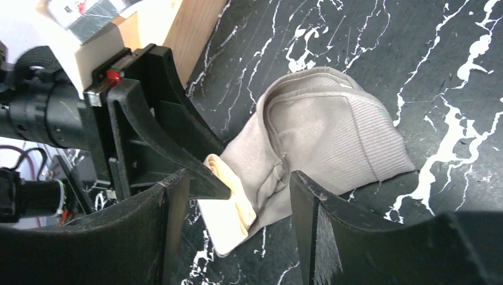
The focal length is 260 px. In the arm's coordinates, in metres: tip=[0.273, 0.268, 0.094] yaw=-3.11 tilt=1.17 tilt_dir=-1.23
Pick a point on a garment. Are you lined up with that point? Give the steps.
Garment: pixel (318, 130)
Going straight down, the gripper lands at: (297, 181)
Offset right in the picture ≈ 0.024 m
Offset up in the picture ≈ 0.037 m
Picture right, in the arm's axes = (cos(yaw), sin(yaw)) = (cos(-3.11), sin(-3.11)) = (-1.000, -0.032)
Picture up, in the arm's axes = (-sin(yaw), cos(yaw)) = (0.032, -1.000)
Move = offset right × picture right + offset up × picture up = 0.024 × (-1.000, -0.032) + 0.037 × (0.032, -1.000) = (-0.023, -0.038) m
New position = tip + move = (0.273, 0.268) + (-0.023, -0.038) = (0.250, 0.230) m
Length of the move = √((-0.023)² + (-0.038)²) = 0.044 m
Lined up (within 0.02 m)? 0.044 ≥ 0.02, so no
